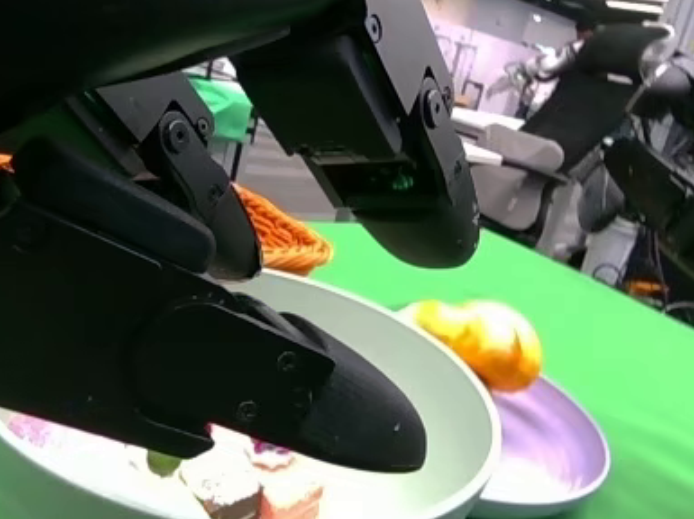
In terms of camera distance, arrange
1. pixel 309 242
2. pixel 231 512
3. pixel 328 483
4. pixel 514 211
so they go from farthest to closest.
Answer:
1. pixel 514 211
2. pixel 309 242
3. pixel 328 483
4. pixel 231 512

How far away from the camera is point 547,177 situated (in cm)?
200.8

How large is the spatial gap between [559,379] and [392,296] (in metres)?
0.17

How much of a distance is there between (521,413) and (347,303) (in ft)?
0.61

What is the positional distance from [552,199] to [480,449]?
6.087 ft

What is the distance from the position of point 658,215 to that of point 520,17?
5883mm

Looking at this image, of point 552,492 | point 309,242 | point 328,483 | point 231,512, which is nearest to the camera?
point 231,512

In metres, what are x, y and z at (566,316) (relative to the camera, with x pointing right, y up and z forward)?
(0.221, -0.056, 0.720)

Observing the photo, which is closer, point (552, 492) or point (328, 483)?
point (328, 483)

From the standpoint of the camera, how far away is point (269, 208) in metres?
0.55

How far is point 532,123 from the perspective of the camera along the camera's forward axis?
2.29 meters

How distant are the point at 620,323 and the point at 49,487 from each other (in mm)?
657

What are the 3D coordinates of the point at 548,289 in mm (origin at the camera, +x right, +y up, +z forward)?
(225, -32, 797)

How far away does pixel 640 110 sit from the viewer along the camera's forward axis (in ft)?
1.18

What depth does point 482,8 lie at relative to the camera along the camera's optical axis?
5670mm

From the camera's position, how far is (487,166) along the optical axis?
1.95 meters

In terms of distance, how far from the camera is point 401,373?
13.89 inches

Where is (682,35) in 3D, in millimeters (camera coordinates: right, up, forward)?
(1209, 807, 2480)

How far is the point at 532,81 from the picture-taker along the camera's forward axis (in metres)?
2.50

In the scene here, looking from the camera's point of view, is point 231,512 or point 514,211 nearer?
point 231,512

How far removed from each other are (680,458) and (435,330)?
0.688 feet

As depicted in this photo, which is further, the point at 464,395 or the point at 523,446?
the point at 523,446

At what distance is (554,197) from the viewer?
2058 mm
